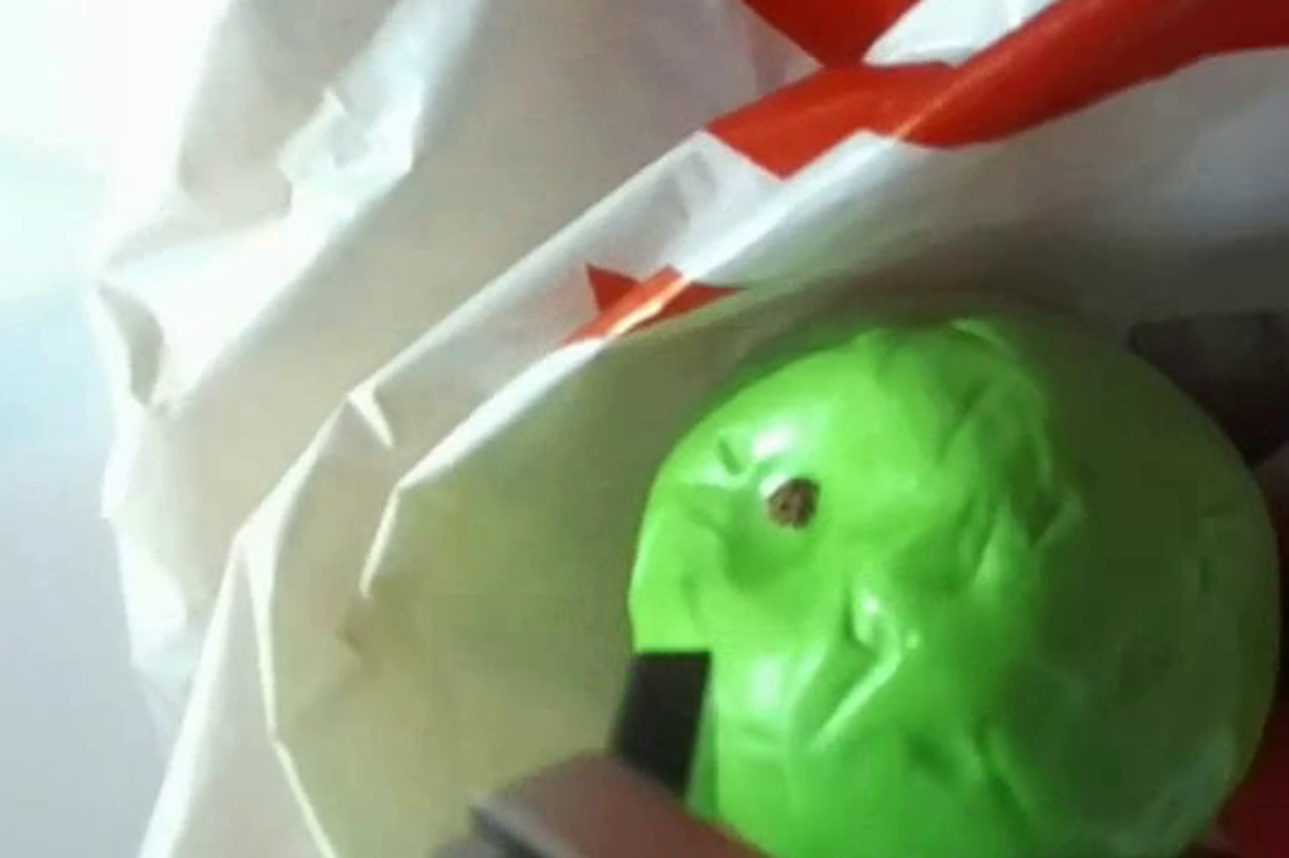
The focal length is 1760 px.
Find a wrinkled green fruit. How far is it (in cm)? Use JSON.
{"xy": [954, 528], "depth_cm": 18.3}
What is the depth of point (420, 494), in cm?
21.4
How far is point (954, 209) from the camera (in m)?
0.192
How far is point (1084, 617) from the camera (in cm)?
18.5
